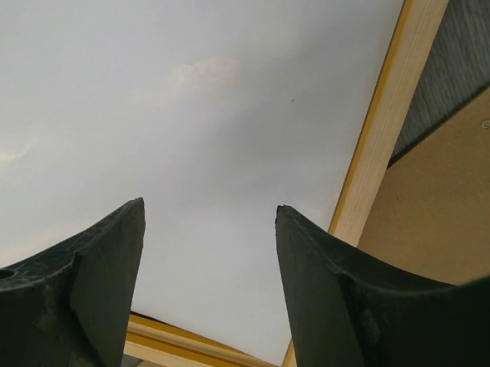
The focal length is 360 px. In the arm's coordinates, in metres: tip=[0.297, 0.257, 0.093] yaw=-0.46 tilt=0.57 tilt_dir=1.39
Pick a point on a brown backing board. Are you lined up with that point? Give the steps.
Brown backing board: pixel (465, 221)
Going straight down, the gripper lands at: (231, 154)
Error right in the picture ≈ 0.139 m
Error up in the picture ≈ -0.031 m
Picture right, in the arm's axes = (cos(yaw), sin(yaw)) = (cos(-0.46), sin(-0.46)) = (0.896, -0.444)
Picture up, in the arm's axes = (-sin(yaw), cos(yaw)) = (0.444, 0.896)
Move = error right · picture right + error up · picture up = 0.139 · (0.896, -0.444) + (-0.031) · (0.444, 0.896) = (0.111, -0.089) m
Goal = tip + move = (0.297, 0.257) + (0.111, -0.089) = (0.408, 0.168) m
Distance to move = √(0.111² + (-0.089)²) = 0.142 m
Lined up (within 0.02 m)? 0.142 ≥ 0.02, so no
